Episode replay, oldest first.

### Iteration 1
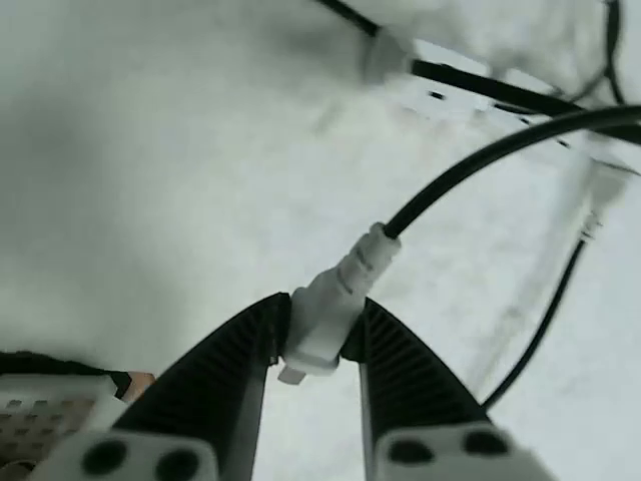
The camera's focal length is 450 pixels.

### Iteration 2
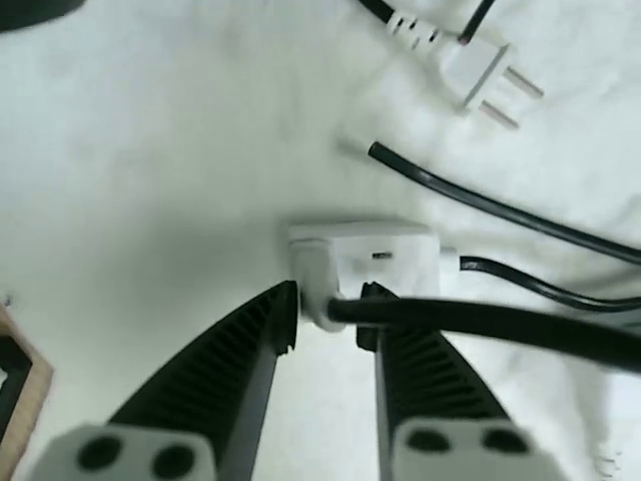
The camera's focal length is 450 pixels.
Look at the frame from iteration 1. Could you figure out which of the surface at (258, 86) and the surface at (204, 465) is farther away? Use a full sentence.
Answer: Depth comparison of the surface at (258, 86) and the surface at (204, 465): the farther is the surface at (258, 86).
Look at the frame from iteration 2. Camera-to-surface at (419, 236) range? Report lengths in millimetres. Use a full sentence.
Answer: Along the camera's viewing axis, the surface at (419, 236) is 139 mm out.
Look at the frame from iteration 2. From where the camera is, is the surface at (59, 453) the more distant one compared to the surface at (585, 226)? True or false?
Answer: False
